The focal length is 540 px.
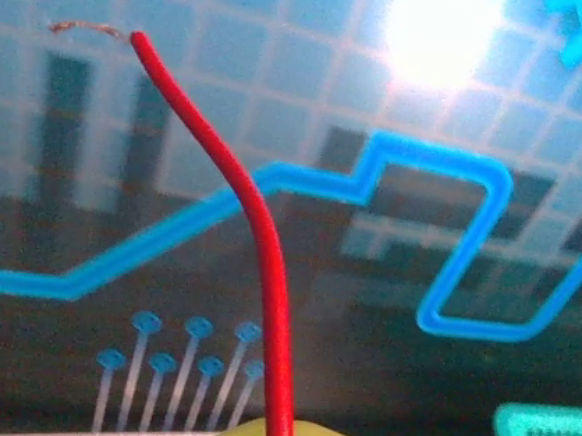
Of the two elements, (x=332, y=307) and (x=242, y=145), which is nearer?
(x=242, y=145)

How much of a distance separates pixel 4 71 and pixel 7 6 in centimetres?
3.0

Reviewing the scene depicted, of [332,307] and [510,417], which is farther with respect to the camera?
[510,417]

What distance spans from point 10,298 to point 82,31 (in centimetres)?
17.5

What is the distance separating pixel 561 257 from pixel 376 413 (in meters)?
0.209

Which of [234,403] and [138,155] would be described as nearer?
[138,155]

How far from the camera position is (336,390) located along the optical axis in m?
0.456

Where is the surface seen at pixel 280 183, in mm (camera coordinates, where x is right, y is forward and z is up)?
(-6, 326, 20)

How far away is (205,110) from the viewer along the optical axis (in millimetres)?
290

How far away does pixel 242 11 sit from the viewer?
0.874 ft

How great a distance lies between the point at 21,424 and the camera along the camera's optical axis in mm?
396

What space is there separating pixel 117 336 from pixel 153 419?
101 millimetres

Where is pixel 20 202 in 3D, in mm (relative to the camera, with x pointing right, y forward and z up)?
(-150, 295, 8)

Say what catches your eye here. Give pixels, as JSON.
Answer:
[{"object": "red cable", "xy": [272, 337]}]

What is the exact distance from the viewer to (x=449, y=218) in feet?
1.224

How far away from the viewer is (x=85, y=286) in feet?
1.105

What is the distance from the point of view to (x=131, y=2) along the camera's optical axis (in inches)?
9.93

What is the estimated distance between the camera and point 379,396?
18.73 inches
